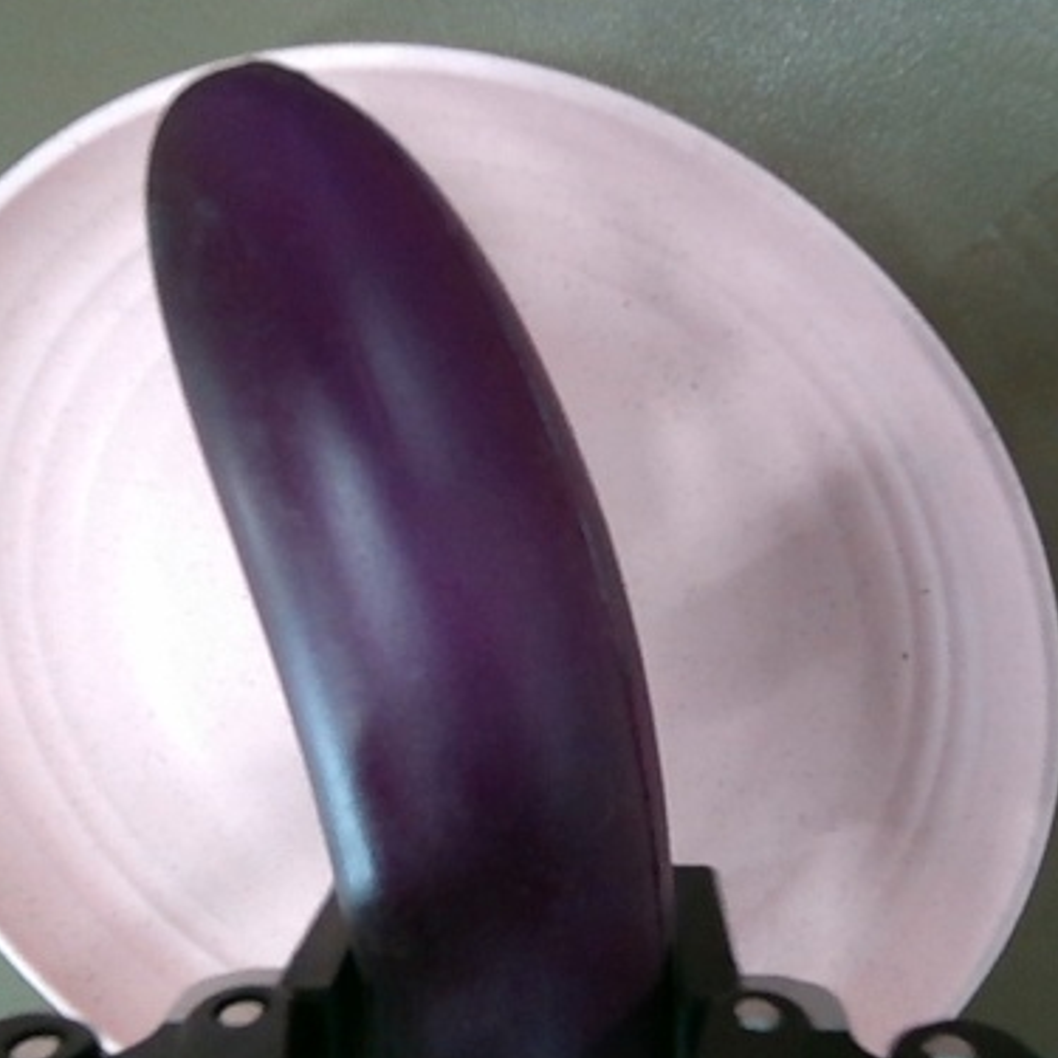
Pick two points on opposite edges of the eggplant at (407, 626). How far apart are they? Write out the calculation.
Actual size: about 3.6 cm
Edge pixels: (273, 662), (617, 570)
Size in the image = sqrt((617 - 273)^2 + (662 - 570)^2) = 356 px
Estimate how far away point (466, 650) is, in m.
0.103
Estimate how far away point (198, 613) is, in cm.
19.8
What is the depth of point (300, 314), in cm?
10.0
